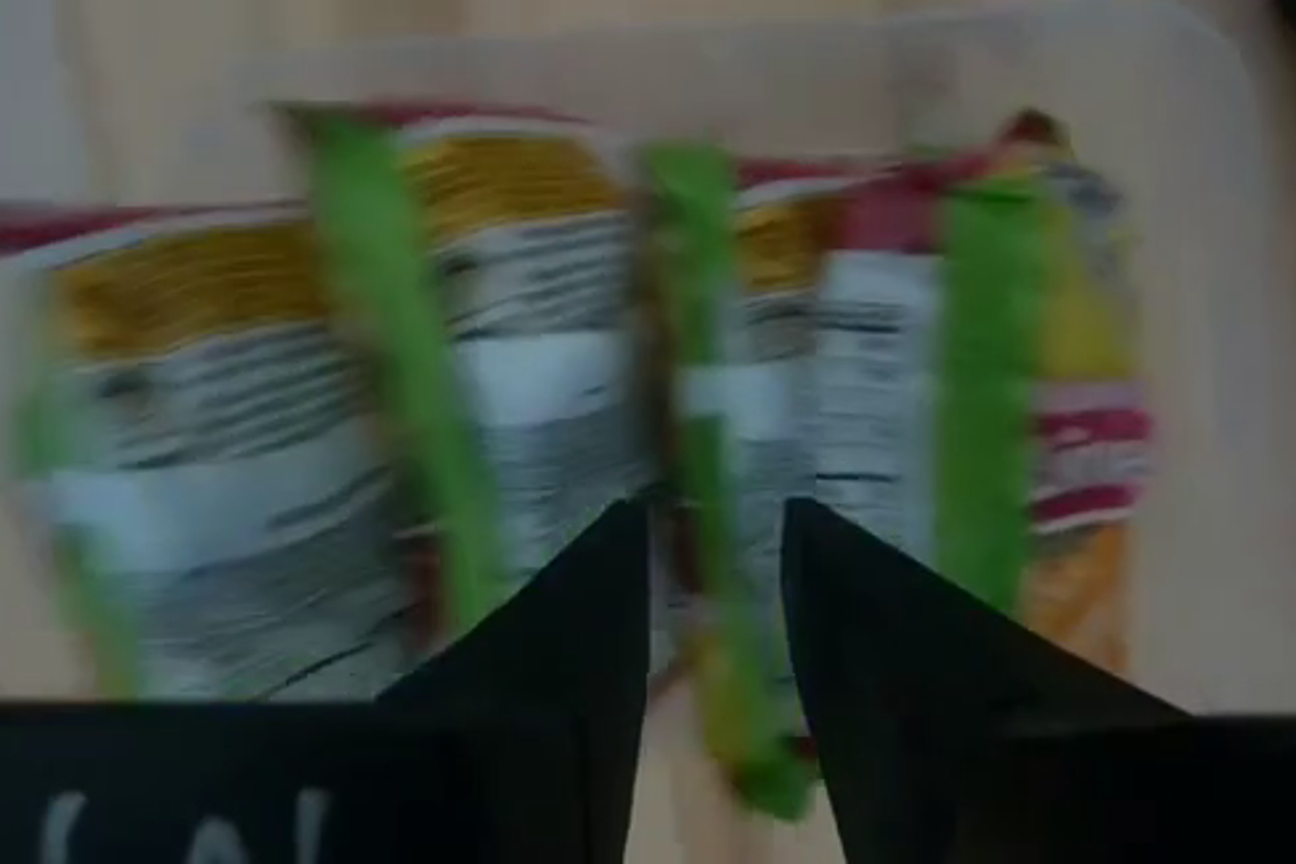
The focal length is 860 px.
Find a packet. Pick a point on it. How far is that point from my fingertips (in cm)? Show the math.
Where the fingertips would meet: pixel (733, 547), depth ≈ 11.0 cm
Packet: pixel (478, 231), depth ≈ 14.1 cm
Ahead = object depth − fingertip depth = 14.1 − 11.0 = 3.1 cm
Right of the fingertips ≈ -3.9 cm
Down from the fingertips ≈ -4.6 cm
Straight-line distance = √(ahead² + right² + down²) = √(3.1² + (-3.9)² + (-4.6)²) = 6.8 cm
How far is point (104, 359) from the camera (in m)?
0.132
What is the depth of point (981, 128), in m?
0.249
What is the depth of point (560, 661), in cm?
6.4
